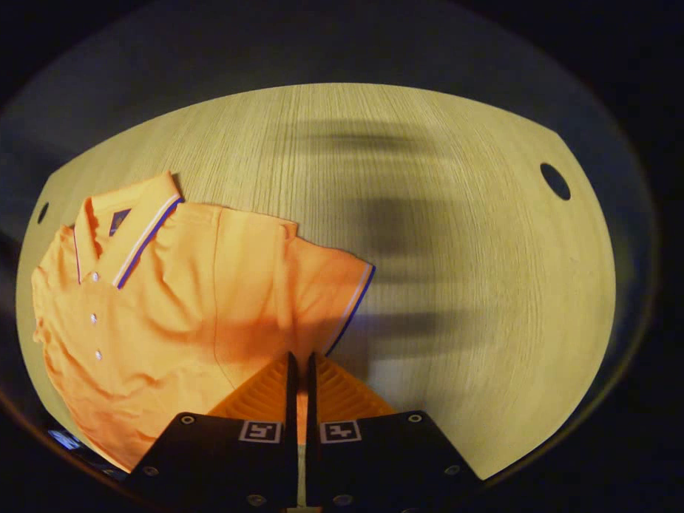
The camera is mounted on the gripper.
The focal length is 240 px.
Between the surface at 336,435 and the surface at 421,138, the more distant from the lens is the surface at 421,138.
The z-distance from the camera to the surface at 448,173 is 171 millimeters.
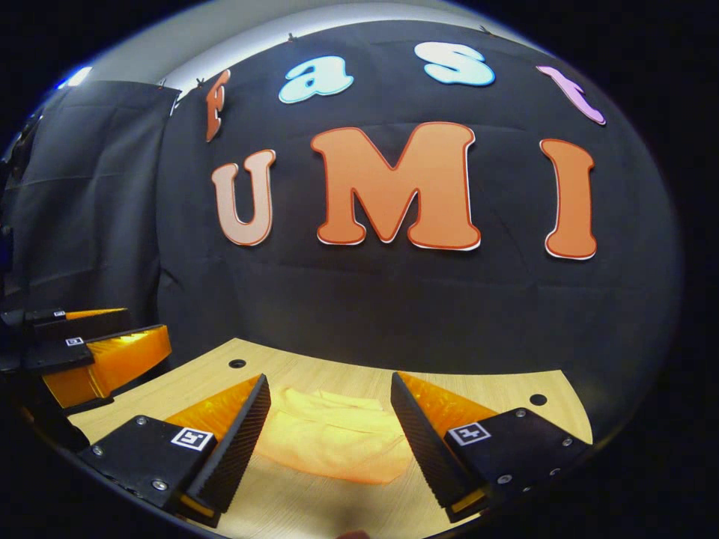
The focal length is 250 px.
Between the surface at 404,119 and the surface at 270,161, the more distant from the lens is the surface at 270,161.
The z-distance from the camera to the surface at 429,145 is 412 millimeters.
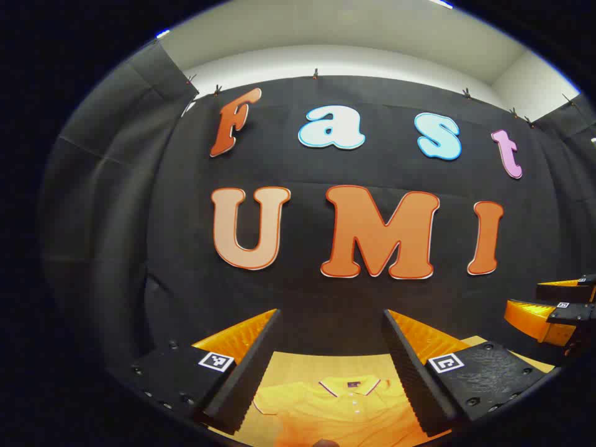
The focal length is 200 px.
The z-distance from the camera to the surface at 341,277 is 582 millimeters.
